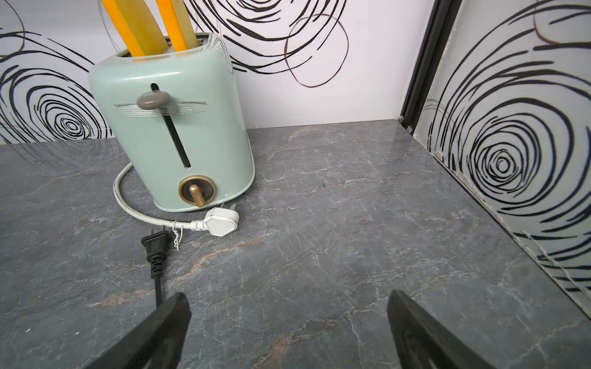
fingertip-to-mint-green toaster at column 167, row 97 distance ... 6.6 inches
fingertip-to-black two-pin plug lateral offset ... Left 5.8 inches
